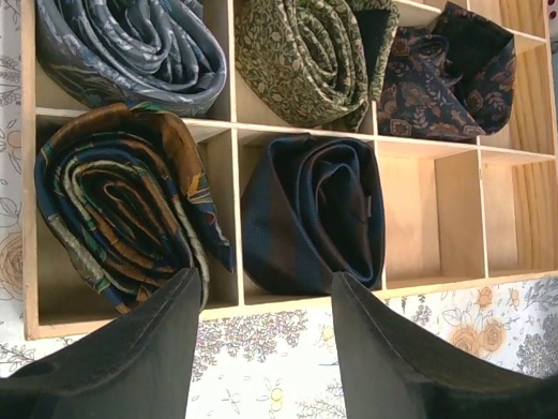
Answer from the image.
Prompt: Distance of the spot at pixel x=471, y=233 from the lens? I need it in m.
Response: Depth: 0.384 m.

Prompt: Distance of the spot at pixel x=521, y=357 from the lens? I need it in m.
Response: Depth: 0.460 m.

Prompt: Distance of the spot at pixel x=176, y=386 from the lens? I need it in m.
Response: Depth: 0.108 m.

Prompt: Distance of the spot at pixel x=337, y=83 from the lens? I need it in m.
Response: Depth: 0.316 m.

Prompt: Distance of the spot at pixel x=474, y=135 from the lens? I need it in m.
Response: Depth: 0.353 m.

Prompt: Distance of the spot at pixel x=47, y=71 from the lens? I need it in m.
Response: Depth: 0.261 m.

